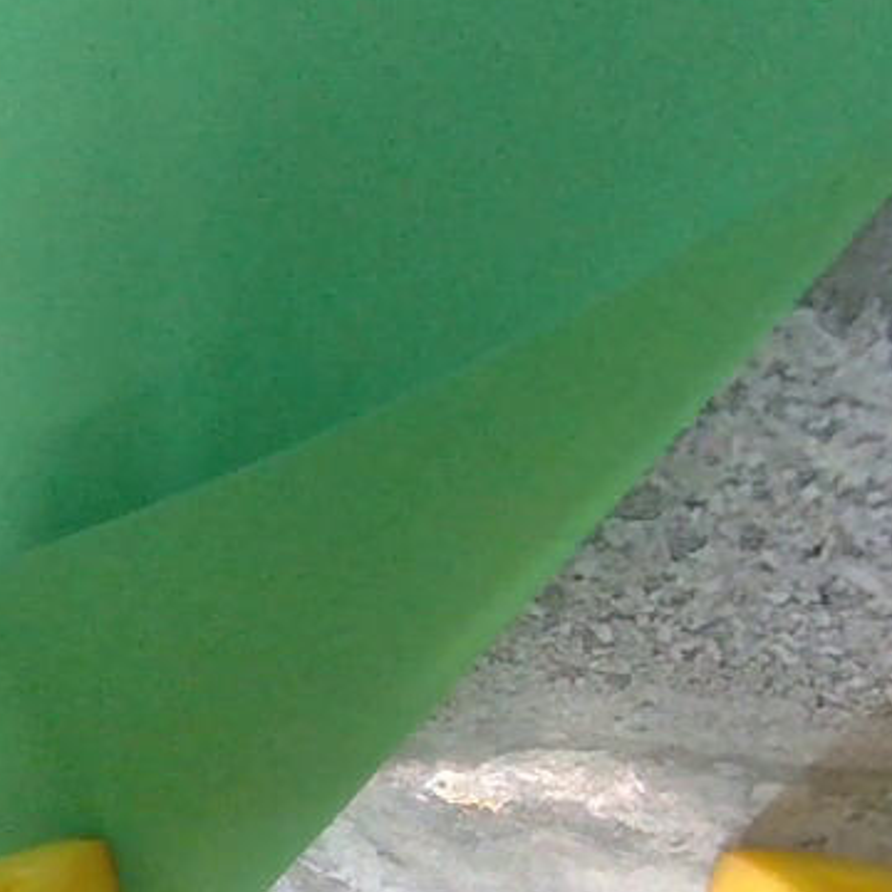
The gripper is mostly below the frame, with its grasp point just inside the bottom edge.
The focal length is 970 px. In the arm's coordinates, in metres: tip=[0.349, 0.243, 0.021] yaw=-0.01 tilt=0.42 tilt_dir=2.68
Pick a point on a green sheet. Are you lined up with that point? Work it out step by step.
Green sheet: pixel (348, 241)
Spot straight below the gripper: (456, 840)
Error right in the picture ~ -0.009 m
Error up in the picture ~ 0.060 m
Picture right, in the arm's axes = (cos(yaw), sin(yaw)) = (cos(-0.01), sin(-0.01)) = (1.000, -0.010)
Picture up, in the arm's axes = (-sin(yaw), cos(yaw)) = (0.010, 1.000)
Move = error right * picture right + error up * picture up = -0.009 * (1.000, -0.010) + 0.060 * (0.010, 1.000) = (-0.008, 0.060) m
Target = tip + move = (0.349, 0.243) + (-0.008, 0.060) = (0.341, 0.303) m
Distance to move = sqrt((-0.008)**2 + 0.060**2) = 0.061 m
Lined up (within 0.02 m)? 0.061 >= 0.02, so no
